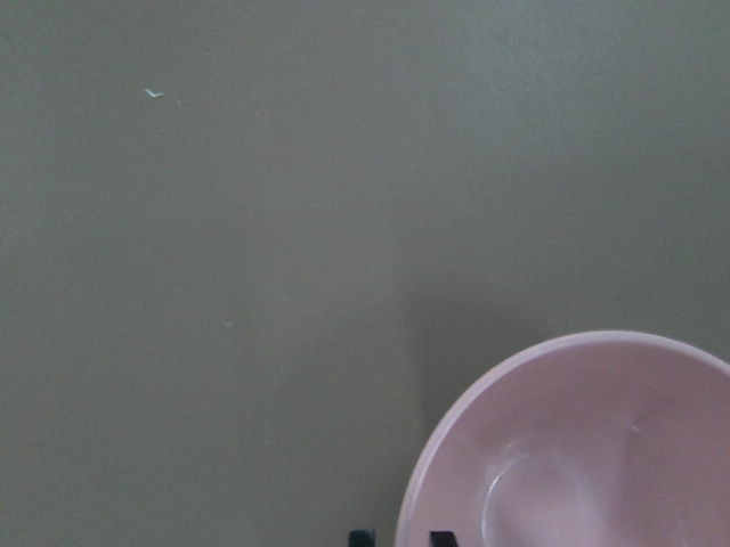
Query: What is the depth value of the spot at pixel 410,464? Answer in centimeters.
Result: 19.6 cm
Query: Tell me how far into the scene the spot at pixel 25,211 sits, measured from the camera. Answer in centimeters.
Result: 20.5 cm
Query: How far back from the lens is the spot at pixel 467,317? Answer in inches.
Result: 8.2 in
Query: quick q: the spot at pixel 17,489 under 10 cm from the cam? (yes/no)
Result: no
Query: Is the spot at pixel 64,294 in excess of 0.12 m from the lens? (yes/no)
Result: yes
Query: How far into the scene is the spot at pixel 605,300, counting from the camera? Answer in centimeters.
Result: 21.5 cm
